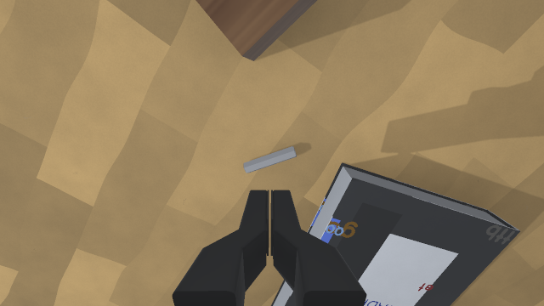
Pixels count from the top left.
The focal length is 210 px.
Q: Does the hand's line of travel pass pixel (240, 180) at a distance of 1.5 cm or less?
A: nope
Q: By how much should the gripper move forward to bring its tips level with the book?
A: The forward offset of the book from the gripper's fingertips along the gripper's axis is 2.4 cm.
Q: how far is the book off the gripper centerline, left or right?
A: In the left-right direction, the book is displaced from the claw by 9.4 cm to the right.
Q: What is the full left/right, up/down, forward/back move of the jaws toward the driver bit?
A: Your fingertips get to the driver bit if you move the hand 0.0 cm to the left, 0.5 cm up and 4.5 cm forward.
